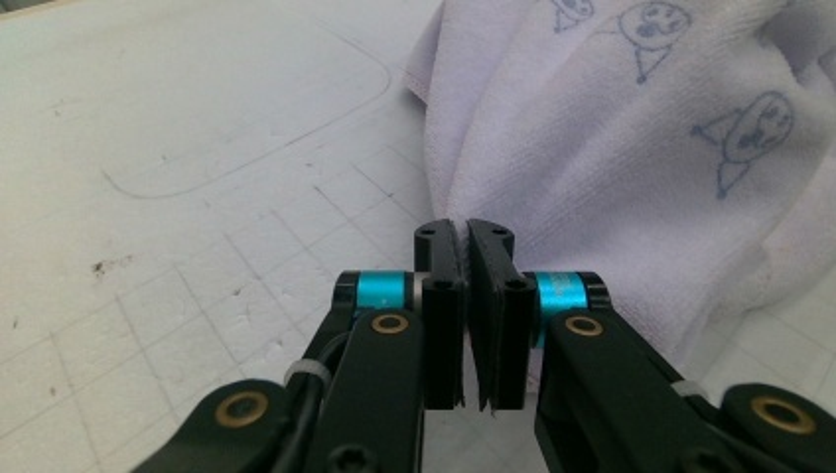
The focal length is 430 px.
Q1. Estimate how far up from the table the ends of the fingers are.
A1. 1.2 inches

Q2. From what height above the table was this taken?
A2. 4.9 inches

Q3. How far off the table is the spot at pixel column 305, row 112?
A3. 0.0 inches

